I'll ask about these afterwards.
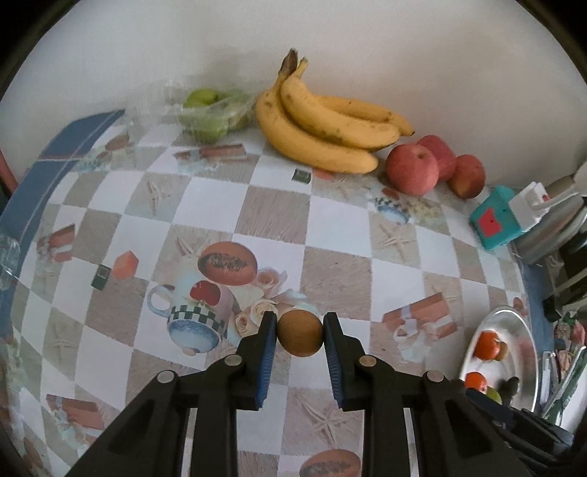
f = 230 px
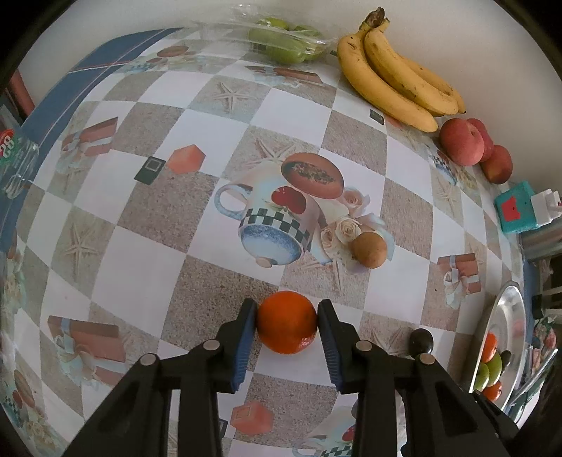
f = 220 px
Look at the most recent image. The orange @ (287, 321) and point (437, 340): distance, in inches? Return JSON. {"answer_in": 6.4}
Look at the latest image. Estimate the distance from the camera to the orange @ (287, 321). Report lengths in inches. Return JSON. {"answer_in": 4.0}
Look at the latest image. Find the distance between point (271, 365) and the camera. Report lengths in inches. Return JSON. {"answer_in": 5.0}
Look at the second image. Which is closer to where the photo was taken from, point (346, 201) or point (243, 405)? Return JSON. {"answer": "point (243, 405)"}
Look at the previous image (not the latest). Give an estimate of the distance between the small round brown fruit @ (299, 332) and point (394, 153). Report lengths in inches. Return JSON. {"answer_in": 9.8}
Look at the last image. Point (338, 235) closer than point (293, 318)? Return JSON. {"answer": false}
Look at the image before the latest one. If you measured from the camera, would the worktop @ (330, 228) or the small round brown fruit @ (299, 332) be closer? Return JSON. {"answer": "small round brown fruit"}
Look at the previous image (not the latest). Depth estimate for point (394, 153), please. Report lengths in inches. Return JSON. {"answer_in": 9.6}
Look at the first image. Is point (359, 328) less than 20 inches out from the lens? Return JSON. {"answer": true}
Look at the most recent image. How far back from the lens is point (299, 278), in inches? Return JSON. {"answer_in": 5.7}
